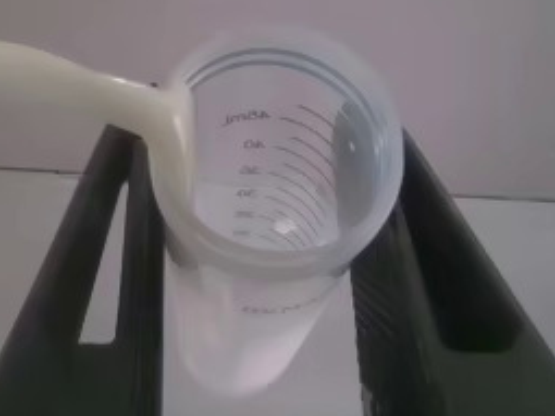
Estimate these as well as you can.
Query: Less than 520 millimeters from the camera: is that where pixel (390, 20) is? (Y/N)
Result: N
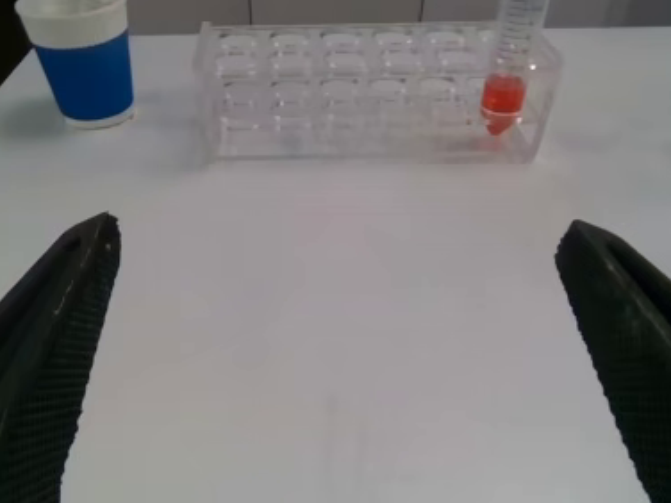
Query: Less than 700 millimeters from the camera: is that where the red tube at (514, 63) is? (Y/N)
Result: Y
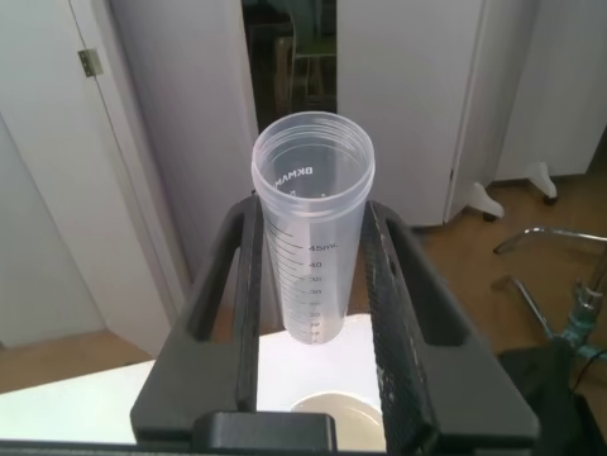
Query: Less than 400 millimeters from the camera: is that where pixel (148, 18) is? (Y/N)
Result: N
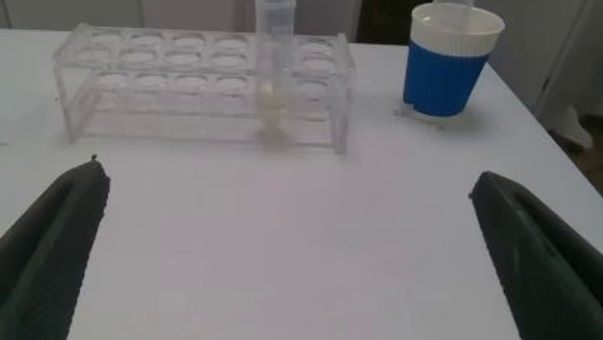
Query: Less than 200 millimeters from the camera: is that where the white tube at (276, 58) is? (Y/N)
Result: N
